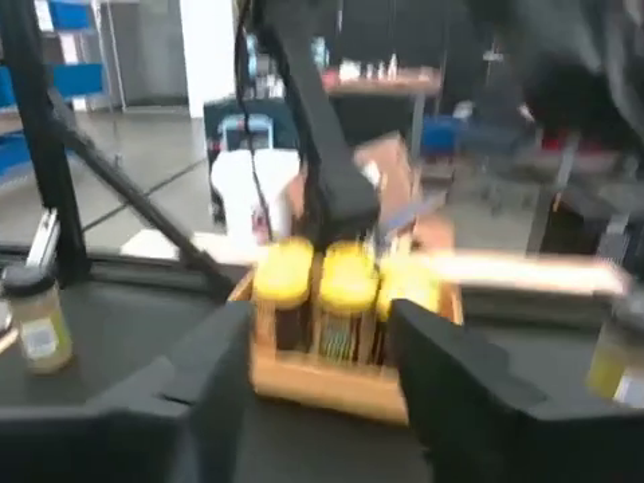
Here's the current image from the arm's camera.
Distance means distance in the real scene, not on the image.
The spot at pixel (94,191) and the spot at pixel (110,314) sit about 342 cm from each other.
In this image, the depth of the spot at pixel (408,313) is roughly 10 cm.
The spot at pixel (434,340) and the spot at pixel (328,209) sit about 39 cm from each other.
The distance between the lens and the spot at pixel (94,191) is 346 cm.
For the spot at pixel (592,224) versus the spot at pixel (425,420), the deeper object is the spot at pixel (592,224).
The range from the camera to the spot at pixel (434,340) is 8 cm.
From the viewpoint of this photo, the spot at pixel (328,209) is 47 cm away.
The Euclidean distance from the spot at pixel (408,313) to the spot at pixel (425,420) measures 2 cm.
